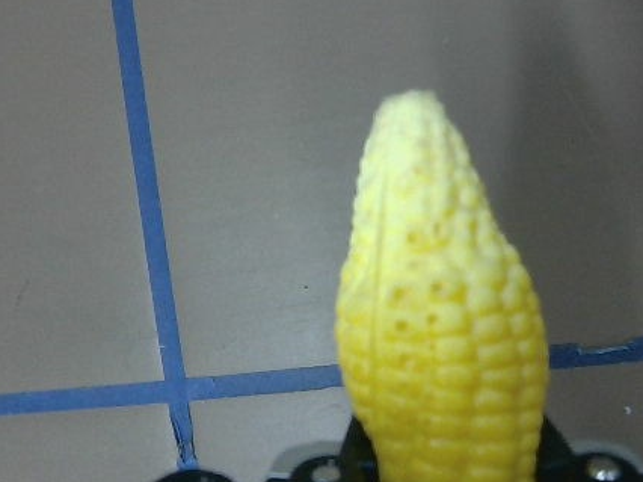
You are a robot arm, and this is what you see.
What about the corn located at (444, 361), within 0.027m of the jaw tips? No
